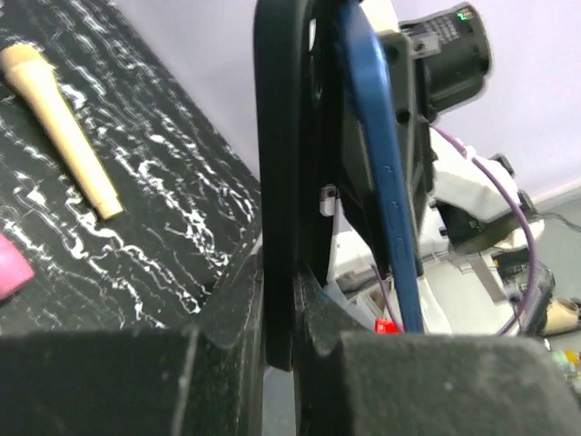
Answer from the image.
I'd like the distance from the camera to the point at (436, 24). Measure in inches. Round it. Number only.
10
Check if the point at (86, 306) is closer to camera than the point at (507, 375). Yes or no?
no
How far is the point at (205, 143) from where the picture was taken? Measure in inches. Round it. Number only.
28
What's the z-distance of the point at (504, 125) from the camera? Measure in inches. Round it. Number only.
26
Would you say the point at (101, 221) sits under 10 inches away from the camera? Yes or no?
no
What's the depth of the point at (327, 323) in this frame? Measure in inches. Round it. Number only.
3
Please give distance of the point at (504, 125) from the point at (86, 306). Measure in inches. Round it. Number only.
29
Length of the straight line joining the point at (205, 143) and the point at (101, 221)? Measure in inches. Round it. Number only.
12
